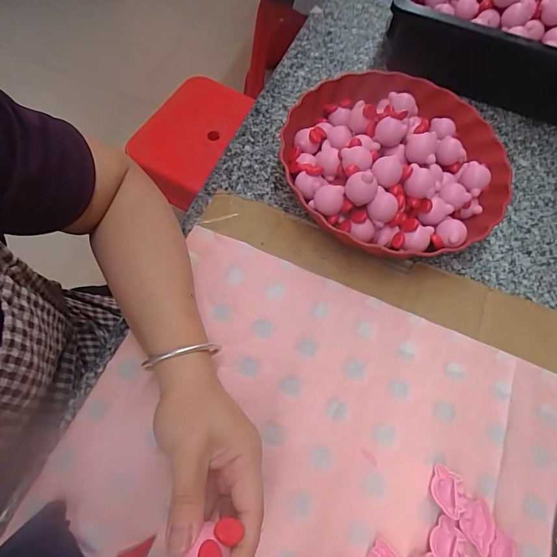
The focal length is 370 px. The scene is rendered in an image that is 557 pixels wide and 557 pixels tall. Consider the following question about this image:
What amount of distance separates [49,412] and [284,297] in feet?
0.77

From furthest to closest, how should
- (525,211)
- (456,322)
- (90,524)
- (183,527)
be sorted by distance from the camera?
(525,211)
(456,322)
(90,524)
(183,527)

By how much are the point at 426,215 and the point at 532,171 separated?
20.7 centimetres

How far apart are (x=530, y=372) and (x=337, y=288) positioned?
0.649 ft

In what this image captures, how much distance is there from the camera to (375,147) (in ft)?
1.25

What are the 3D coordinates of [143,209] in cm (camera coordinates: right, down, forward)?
(-11.4, -5.8, 31.3)

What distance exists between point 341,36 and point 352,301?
41.0cm

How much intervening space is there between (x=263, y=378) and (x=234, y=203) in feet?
0.62

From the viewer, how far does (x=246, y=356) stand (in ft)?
1.11

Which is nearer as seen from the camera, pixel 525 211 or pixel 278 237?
pixel 278 237

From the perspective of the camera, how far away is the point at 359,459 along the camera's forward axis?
316 mm

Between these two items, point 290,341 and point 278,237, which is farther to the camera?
point 278,237

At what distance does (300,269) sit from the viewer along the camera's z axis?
380mm

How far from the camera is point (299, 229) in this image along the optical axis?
39.8 centimetres

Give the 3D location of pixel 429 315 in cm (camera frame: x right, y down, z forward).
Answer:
(15.0, 3.6, 37.1)

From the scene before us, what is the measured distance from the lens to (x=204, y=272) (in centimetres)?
36.6

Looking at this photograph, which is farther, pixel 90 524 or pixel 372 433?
pixel 372 433

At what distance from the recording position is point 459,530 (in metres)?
0.29

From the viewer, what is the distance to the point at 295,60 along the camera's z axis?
20.08 inches

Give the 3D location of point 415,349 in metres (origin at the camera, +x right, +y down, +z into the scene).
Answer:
(0.131, 0.068, 0.356)

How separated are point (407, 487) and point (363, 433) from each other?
0.05 metres

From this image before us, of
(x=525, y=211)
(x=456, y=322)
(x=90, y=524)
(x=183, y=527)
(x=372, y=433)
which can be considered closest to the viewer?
(x=183, y=527)

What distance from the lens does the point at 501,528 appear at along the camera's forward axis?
11.55 inches
